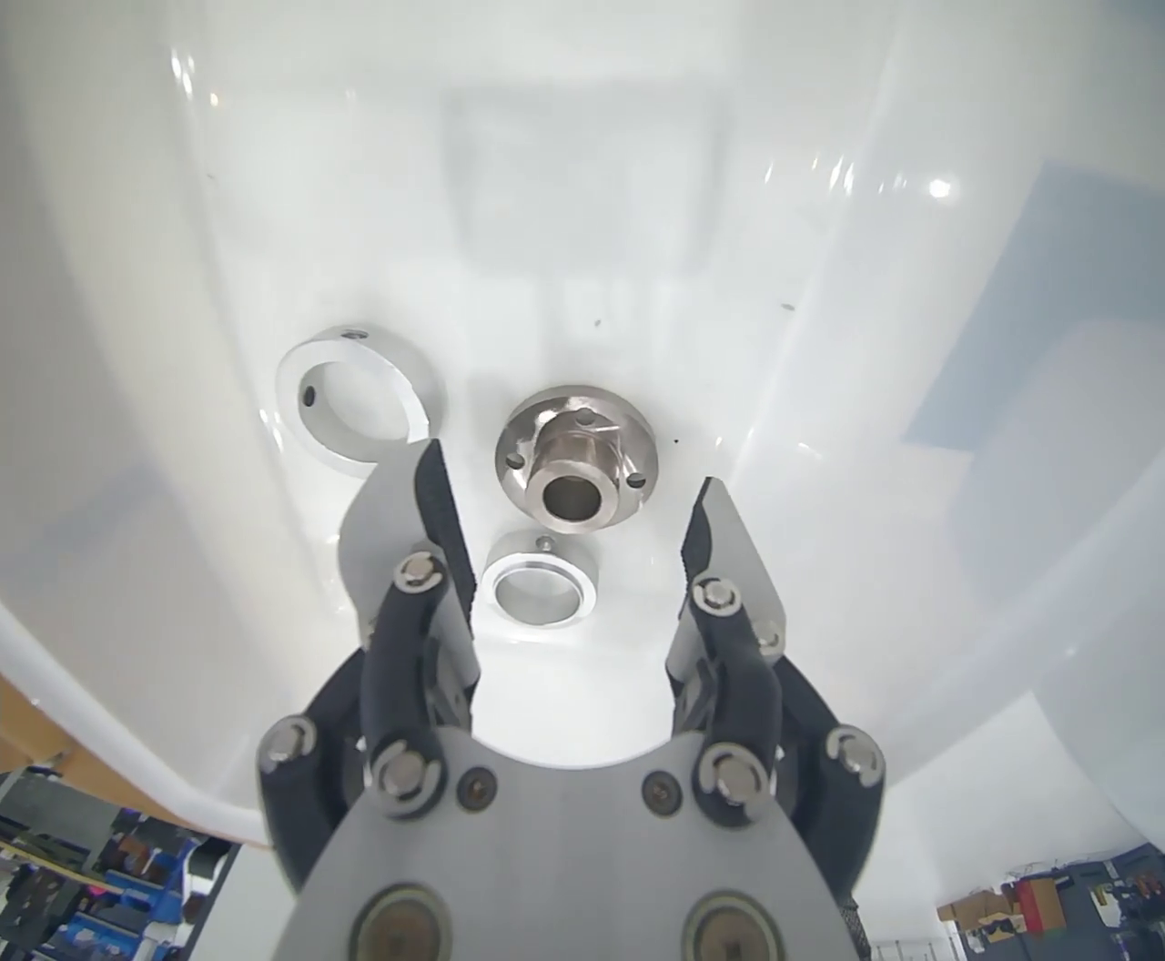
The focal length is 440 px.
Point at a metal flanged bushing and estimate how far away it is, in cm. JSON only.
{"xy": [576, 459], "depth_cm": 12.9}
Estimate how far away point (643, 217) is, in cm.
11.1
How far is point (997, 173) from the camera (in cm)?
9.5
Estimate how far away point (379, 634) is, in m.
0.07
